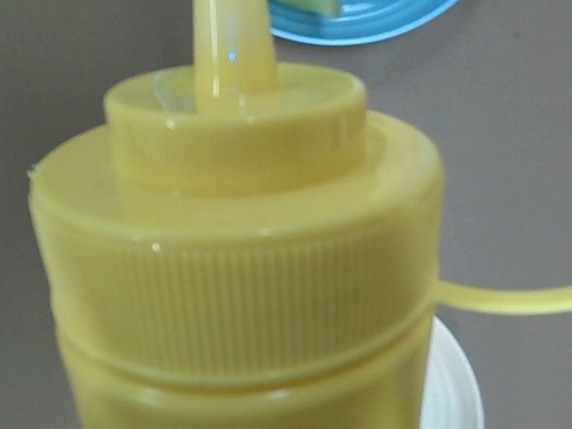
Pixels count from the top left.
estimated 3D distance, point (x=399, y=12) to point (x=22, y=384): 297 mm.
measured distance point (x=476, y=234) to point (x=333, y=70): 127 mm.
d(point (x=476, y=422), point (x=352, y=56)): 221 mm.
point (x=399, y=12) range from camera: 300 mm.
